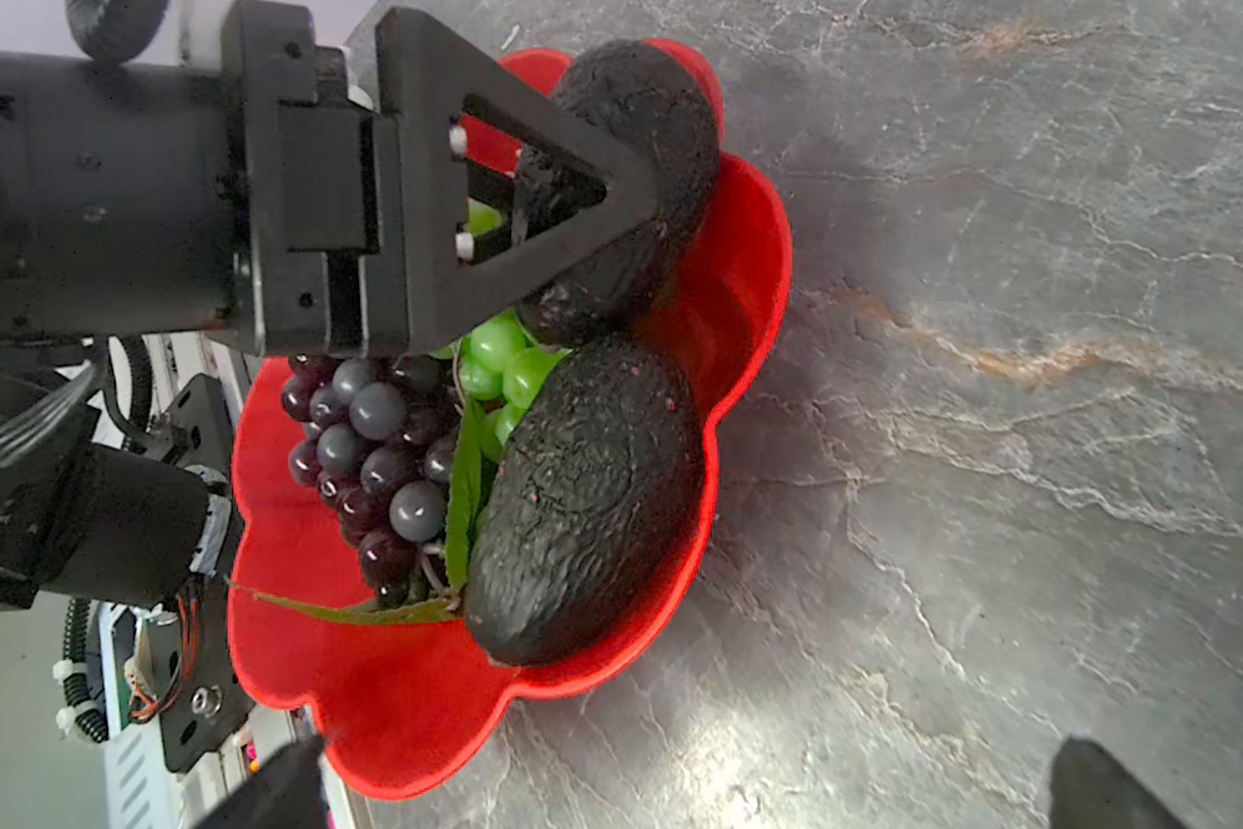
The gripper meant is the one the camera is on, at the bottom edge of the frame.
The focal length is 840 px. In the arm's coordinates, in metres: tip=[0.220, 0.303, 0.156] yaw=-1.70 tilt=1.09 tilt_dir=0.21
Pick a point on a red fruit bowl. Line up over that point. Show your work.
Red fruit bowl: pixel (402, 690)
Spot straight below the gripper: (996, 807)
Error right in the image ≈ -0.178 m
Error up in the image ≈ 0.033 m
Image right, in the arm's axes = (cos(yaw), sin(yaw)) = (cos(-1.70), sin(-1.70)) = (-0.129, -0.992)
Image up, in the arm's axes = (-sin(yaw), cos(yaw)) = (0.992, -0.129)
Move = error right · image right + error up · image up = -0.178 · (-0.129, -0.992) + 0.033 · (0.992, -0.129) = (0.056, 0.172) m
Target = tip + move = (0.220, 0.303) + (0.056, 0.172) = (0.276, 0.475) m
Length of the move = √(0.056² + 0.172²) = 0.181 m
Already lined up (within 0.02 m)? 0.181 ≥ 0.02, so no
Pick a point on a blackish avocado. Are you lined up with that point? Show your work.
Blackish avocado: pixel (601, 476)
Spot straight below the gripper: (996, 807)
Error right in the image ≈ -0.071 m
Error up in the image ≈ 0.071 m
Image right, in the arm's axes = (cos(yaw), sin(yaw)) = (cos(-1.70), sin(-1.70)) = (-0.129, -0.992)
Image up, in the arm's axes = (-sin(yaw), cos(yaw)) = (0.992, -0.129)
Move = error right · image right + error up · image up = -0.071 · (-0.129, -0.992) + 0.071 · (0.992, -0.129) = (0.080, 0.061) m
Target = tip + move = (0.220, 0.303) + (0.080, 0.061) = (0.300, 0.364) m
Length of the move = √(0.080² + 0.061²) = 0.101 m
Lined up (within 0.02 m)? 0.101 ≥ 0.02, so no
